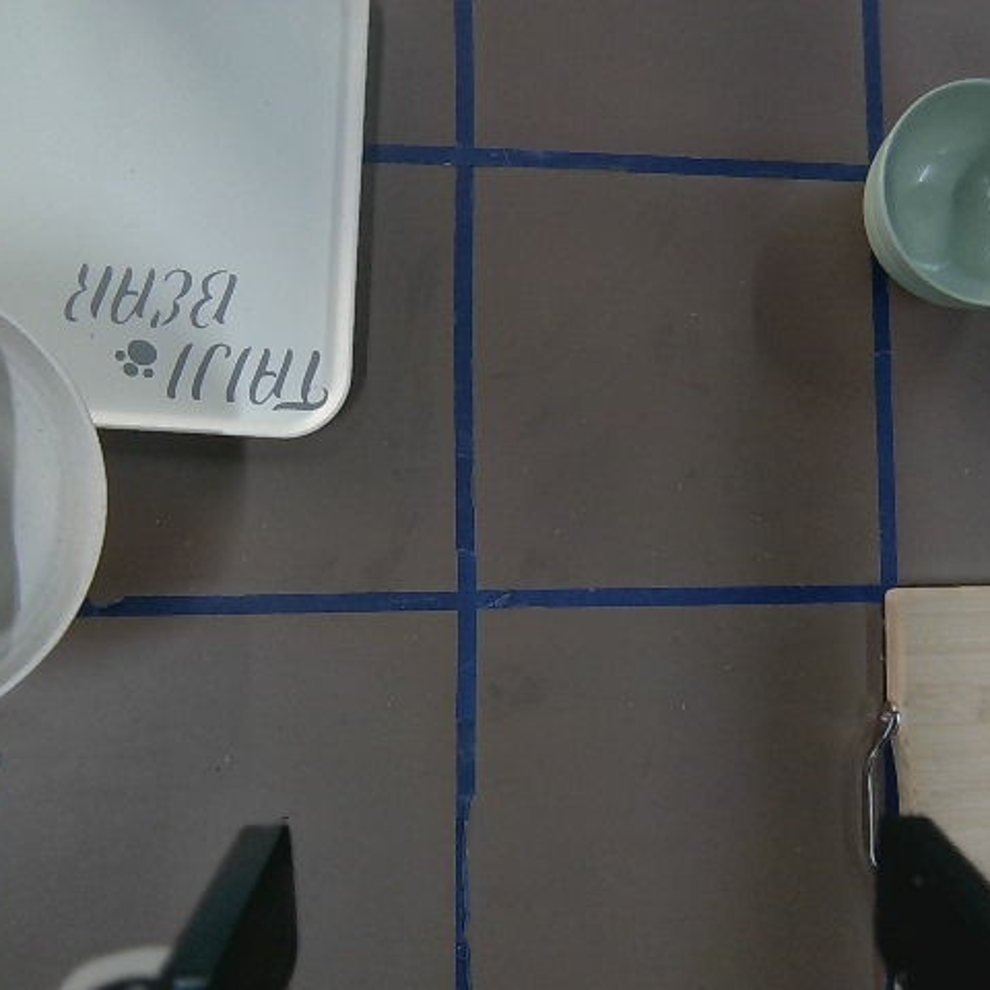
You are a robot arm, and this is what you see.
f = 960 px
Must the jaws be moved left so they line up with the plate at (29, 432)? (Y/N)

Y

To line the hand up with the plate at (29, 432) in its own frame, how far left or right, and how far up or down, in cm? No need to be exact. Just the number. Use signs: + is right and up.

[-23, 6]

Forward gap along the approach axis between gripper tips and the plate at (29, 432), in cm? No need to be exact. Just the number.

29

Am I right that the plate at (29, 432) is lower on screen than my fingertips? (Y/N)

N

